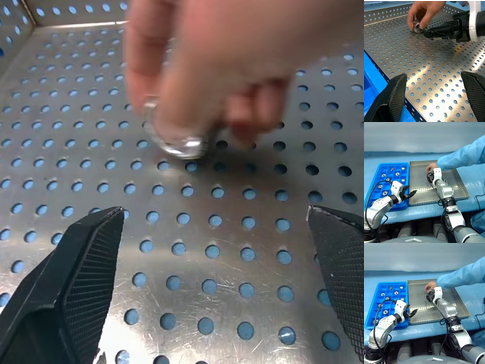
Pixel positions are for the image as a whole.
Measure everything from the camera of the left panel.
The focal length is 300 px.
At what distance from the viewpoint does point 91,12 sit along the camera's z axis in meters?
0.277

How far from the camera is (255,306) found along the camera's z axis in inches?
4.97

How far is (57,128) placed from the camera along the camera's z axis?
0.206 m

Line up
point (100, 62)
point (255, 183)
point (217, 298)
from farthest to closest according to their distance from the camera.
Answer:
point (100, 62) → point (255, 183) → point (217, 298)

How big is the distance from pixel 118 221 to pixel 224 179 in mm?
80

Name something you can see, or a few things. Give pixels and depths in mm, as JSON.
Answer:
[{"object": "roller", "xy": [188, 147], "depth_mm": 158}]

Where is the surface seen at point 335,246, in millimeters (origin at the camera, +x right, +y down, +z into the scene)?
(45, 19, 87)

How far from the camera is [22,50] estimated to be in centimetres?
27.2

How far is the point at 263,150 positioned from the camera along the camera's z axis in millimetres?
171

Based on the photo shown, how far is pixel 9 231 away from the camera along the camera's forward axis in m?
0.165

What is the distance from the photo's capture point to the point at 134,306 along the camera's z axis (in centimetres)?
13.3

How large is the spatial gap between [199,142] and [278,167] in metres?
0.047

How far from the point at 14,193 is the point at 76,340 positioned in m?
0.139

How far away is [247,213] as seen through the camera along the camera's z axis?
0.150 m

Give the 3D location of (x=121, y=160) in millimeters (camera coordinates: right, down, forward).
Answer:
(-36, -13, 180)

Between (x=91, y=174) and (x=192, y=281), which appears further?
(x=91, y=174)

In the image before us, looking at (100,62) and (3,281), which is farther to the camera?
(100,62)
